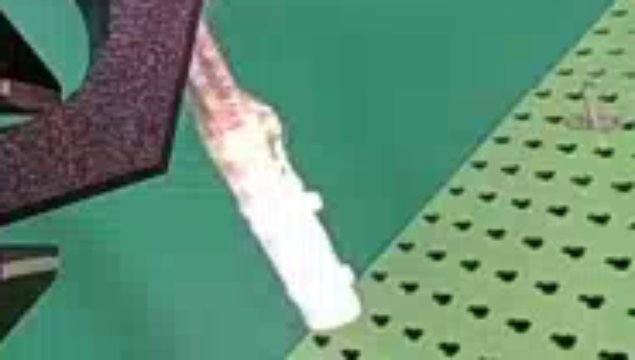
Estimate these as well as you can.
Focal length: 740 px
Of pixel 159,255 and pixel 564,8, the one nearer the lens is pixel 159,255.
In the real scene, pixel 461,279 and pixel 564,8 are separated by 47 centimeters, point to point.
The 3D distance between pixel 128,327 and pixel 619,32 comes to 75 centimeters.
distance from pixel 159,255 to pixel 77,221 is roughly 9 centimeters
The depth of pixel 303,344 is 82 centimeters.
